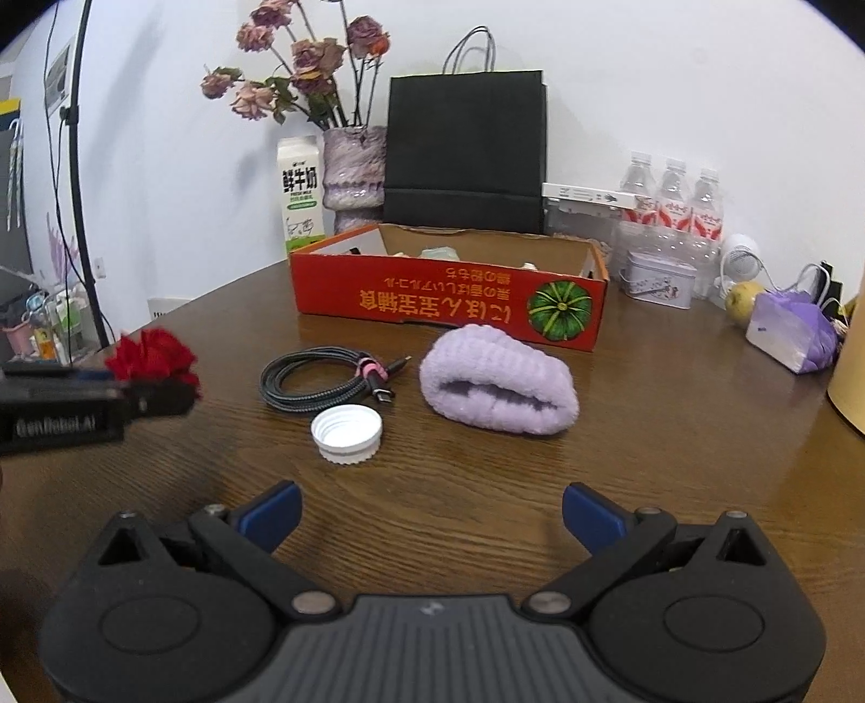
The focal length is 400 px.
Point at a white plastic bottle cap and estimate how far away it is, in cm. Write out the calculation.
Location: (346, 433)
Opposite edges: (312, 434), (381, 434)
Apparent size = 381 - 312 = 69 px
True size ≈ 4.1 cm
Depth = focal length × true size / apparent size = 400 × 4.1 / 69 = 23.8 cm
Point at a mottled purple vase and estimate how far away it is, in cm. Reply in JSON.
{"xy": [356, 152], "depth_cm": 57.0}
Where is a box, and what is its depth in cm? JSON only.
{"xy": [554, 306], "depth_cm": 34.7}
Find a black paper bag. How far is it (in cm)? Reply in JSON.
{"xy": [466, 138], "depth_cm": 52.0}
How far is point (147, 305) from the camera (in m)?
1.130
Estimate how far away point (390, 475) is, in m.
0.220
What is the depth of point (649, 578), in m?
0.057
